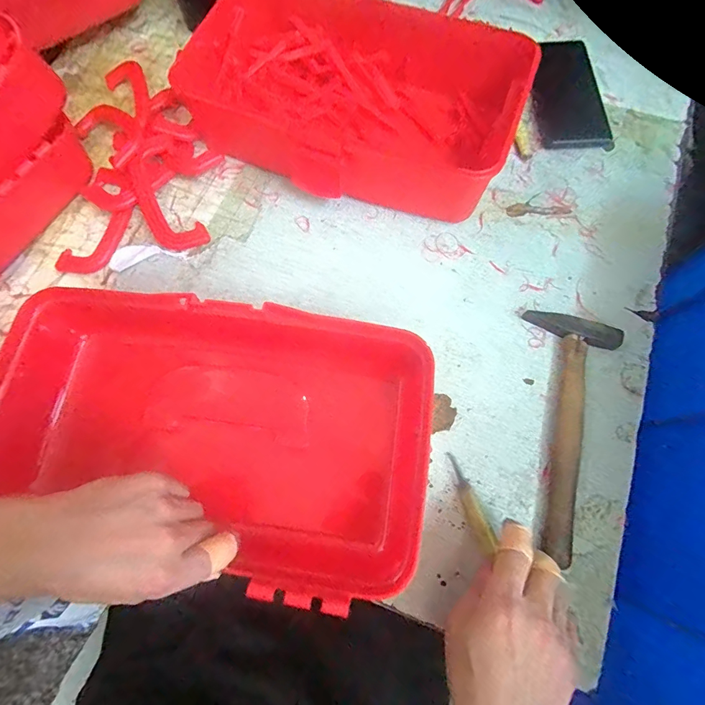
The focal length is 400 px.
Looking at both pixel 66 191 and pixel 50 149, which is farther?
pixel 66 191

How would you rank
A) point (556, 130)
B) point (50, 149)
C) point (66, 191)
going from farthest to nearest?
1. point (556, 130)
2. point (66, 191)
3. point (50, 149)

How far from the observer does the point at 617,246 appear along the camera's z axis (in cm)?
42.9

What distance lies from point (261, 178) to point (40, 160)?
8.38 inches

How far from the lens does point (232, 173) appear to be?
0.470m

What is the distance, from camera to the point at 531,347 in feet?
1.305

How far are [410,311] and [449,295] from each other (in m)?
0.045

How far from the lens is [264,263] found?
1.431 feet

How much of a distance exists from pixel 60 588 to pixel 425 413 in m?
0.259

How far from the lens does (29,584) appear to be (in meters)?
0.231

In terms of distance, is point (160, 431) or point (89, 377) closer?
point (89, 377)

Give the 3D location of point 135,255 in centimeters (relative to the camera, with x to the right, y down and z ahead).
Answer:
(-23.7, -10.6, 43.5)

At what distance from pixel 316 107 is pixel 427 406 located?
0.366 meters

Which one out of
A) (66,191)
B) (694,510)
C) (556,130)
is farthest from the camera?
(556,130)

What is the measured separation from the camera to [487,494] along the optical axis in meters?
0.355

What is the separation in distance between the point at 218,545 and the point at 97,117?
52.2 cm

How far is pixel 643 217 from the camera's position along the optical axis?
1.442 ft

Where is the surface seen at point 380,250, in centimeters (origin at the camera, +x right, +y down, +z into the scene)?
(3.1, -11.3, 43.9)

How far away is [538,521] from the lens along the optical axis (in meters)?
0.343

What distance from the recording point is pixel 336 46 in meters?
0.476

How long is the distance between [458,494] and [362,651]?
0.200 m

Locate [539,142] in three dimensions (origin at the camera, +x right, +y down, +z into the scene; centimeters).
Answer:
(22.4, -25.1, 47.5)
